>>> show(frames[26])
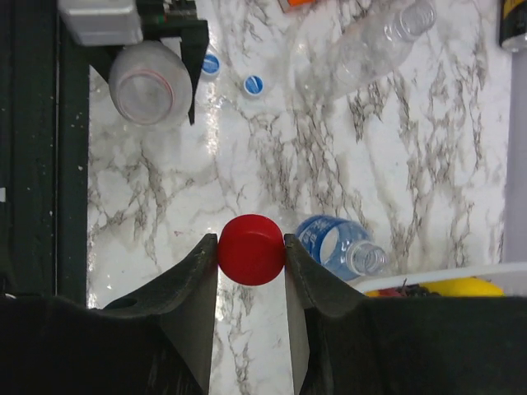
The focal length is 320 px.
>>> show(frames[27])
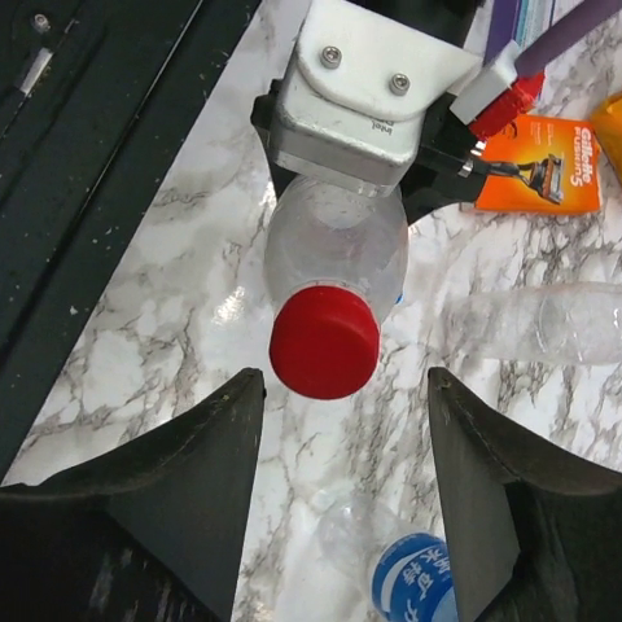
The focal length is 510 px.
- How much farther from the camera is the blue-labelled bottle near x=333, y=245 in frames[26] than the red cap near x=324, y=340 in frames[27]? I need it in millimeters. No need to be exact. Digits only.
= 173
